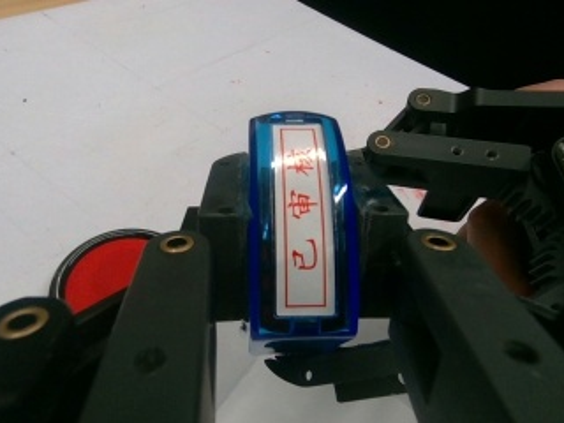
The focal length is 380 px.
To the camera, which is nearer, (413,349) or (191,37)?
(413,349)

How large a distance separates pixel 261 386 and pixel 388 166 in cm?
11.8

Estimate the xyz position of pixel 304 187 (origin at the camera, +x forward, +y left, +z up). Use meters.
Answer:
(0.092, -0.005, 0.006)

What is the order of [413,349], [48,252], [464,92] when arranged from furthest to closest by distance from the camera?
[48,252], [464,92], [413,349]

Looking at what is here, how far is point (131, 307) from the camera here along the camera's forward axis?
0.06 meters

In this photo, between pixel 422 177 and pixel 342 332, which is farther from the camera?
pixel 422 177

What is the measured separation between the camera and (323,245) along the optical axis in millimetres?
88

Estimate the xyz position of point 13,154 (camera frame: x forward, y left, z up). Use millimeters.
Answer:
(231, 168, 36)

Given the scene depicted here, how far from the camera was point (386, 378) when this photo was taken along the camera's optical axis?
0.342ft

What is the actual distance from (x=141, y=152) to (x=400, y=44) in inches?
18.07

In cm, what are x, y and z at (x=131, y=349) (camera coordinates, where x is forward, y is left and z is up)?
(5.2, 2.1, -1.9)

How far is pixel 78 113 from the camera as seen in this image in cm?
26.7

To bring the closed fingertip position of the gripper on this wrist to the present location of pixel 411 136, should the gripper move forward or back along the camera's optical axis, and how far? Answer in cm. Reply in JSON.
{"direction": "forward", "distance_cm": 2.3}

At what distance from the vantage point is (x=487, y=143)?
125 mm

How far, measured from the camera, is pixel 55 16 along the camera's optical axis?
0.34 metres

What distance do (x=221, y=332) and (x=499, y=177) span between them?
5.54 inches

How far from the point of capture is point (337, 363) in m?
0.10

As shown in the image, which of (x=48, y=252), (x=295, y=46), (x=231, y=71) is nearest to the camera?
(x=48, y=252)

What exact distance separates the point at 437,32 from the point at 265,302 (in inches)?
22.65

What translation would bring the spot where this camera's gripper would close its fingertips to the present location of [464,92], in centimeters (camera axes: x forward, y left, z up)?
(2.5, -6.2, 3.6)

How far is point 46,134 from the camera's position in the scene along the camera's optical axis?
0.25m

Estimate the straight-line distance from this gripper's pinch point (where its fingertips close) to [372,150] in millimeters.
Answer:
41

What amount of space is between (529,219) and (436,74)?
1.221 feet

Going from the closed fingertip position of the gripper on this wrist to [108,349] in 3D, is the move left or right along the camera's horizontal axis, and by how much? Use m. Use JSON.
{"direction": "left", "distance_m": 0.025}

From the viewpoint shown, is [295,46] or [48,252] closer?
[48,252]

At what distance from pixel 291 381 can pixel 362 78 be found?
14.10 inches

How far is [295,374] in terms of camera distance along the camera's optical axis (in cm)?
10.1
